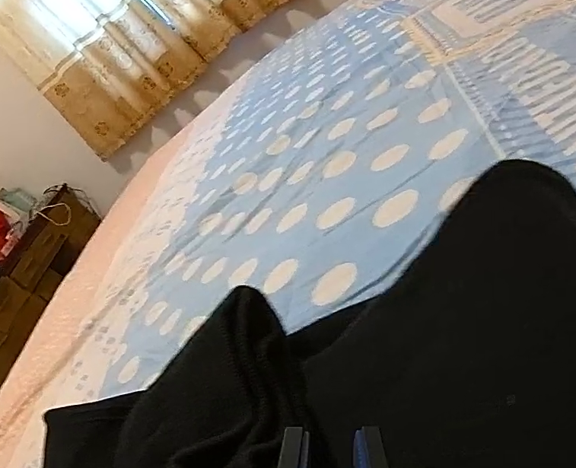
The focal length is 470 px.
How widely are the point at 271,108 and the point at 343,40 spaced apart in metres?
0.209

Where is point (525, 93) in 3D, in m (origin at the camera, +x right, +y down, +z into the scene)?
(0.149, -0.097, 0.268)

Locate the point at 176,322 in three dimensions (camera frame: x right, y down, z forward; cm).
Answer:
(-9.5, 7.3, 38.8)

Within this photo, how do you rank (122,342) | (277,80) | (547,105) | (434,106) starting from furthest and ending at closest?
(277,80)
(122,342)
(434,106)
(547,105)

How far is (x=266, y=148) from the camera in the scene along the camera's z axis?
22.74 inches

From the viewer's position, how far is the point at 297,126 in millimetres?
548

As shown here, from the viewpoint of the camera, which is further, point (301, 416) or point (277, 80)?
point (277, 80)

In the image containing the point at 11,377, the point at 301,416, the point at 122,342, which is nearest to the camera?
the point at 301,416

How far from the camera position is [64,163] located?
253.3 centimetres

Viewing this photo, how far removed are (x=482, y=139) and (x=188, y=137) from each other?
108.3 cm

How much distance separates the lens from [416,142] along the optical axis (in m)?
0.322

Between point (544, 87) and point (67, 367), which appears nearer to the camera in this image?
point (544, 87)

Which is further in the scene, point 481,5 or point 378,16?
point 378,16

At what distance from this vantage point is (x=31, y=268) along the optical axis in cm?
209.4

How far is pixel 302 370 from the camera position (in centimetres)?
20.2

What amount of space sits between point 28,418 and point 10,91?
2.433m

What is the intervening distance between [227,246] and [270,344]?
0.755ft

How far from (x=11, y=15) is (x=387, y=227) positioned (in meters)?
2.678

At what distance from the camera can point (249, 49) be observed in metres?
2.223

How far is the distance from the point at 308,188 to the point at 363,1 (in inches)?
35.87

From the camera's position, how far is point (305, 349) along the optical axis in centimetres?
22.2

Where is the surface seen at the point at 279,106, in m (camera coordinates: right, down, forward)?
(-0.015, -0.199, 0.710)

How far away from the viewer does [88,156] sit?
8.260 feet
